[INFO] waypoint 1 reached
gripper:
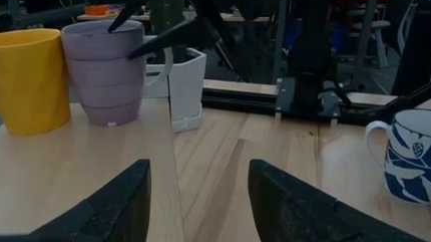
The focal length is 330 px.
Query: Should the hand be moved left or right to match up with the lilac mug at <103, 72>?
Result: For the lilac mug at <103, 72>, it's left.
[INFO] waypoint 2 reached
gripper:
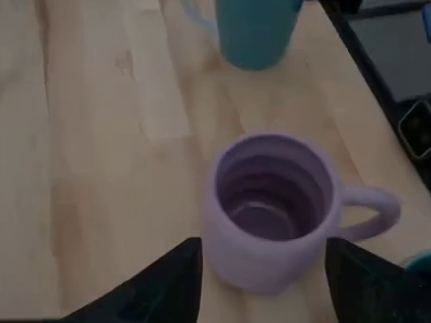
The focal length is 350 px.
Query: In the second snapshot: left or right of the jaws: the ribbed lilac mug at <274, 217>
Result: For the ribbed lilac mug at <274, 217>, it's right.
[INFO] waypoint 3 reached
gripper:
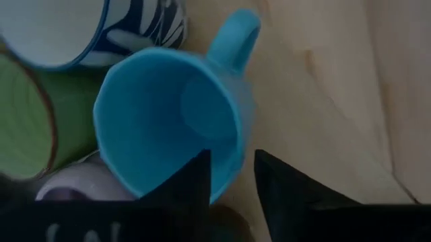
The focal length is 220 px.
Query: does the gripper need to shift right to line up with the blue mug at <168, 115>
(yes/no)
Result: no
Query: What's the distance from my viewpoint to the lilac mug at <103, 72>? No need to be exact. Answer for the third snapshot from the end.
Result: 320 millimetres, roughly.
